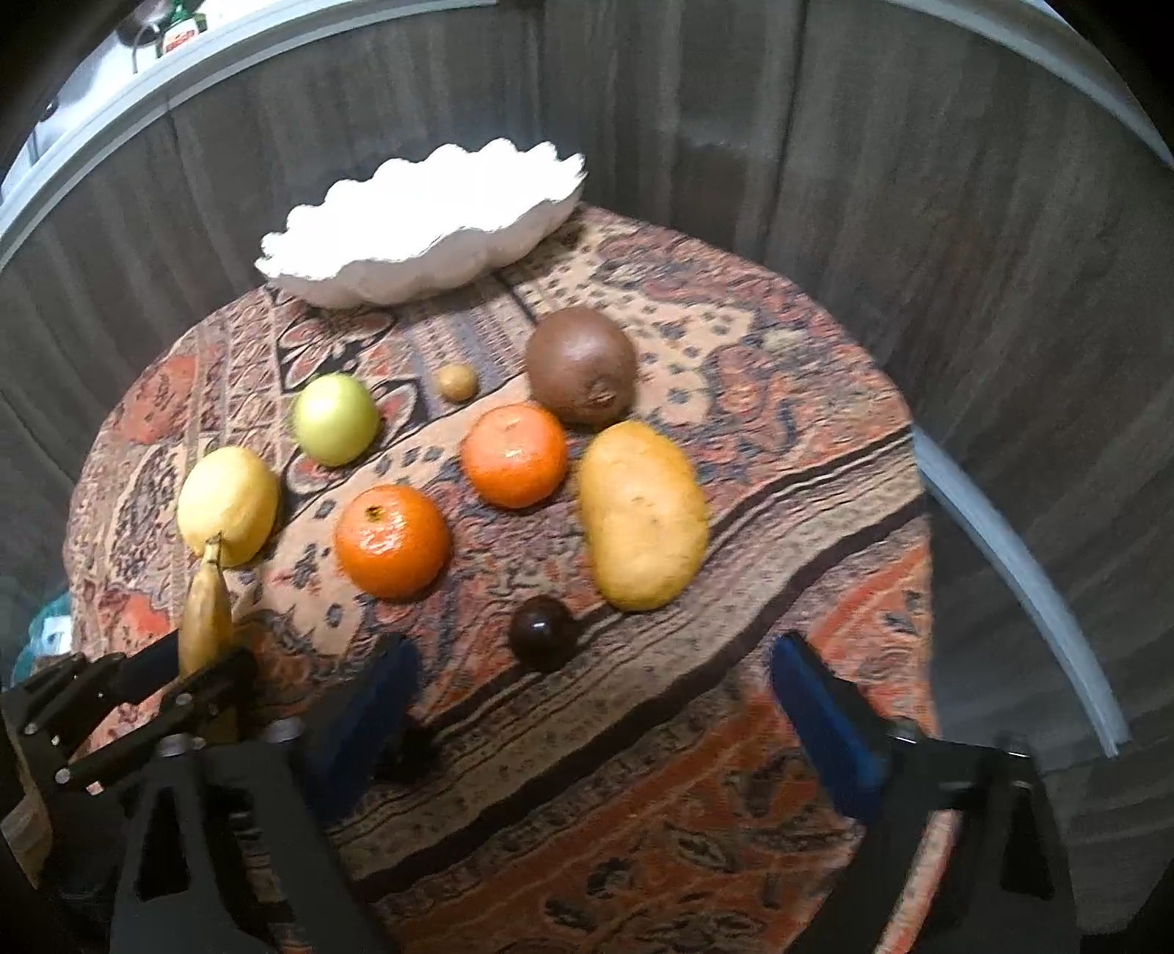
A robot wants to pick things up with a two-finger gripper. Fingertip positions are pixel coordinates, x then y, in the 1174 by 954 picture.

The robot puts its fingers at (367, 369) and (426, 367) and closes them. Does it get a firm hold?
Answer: No

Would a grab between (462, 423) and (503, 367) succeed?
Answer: No

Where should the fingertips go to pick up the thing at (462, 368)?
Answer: [[436, 416], [478, 362]]

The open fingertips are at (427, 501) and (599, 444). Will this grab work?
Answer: No

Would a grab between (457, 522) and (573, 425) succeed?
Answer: No

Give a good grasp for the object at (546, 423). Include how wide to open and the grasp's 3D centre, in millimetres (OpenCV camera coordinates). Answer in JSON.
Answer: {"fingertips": [[461, 499], [574, 444]], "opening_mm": 57, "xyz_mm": [-33, -15, 201]}

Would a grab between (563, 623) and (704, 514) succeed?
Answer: No

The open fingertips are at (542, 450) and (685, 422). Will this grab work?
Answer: No

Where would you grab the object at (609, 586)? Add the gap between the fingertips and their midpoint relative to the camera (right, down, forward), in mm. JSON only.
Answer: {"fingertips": [[556, 539], [721, 510]], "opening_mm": 70, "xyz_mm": [20, 8, 185]}

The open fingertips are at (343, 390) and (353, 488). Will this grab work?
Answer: Yes

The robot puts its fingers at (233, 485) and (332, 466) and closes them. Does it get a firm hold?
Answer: No

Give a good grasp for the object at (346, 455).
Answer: [[285, 470], [406, 401]]

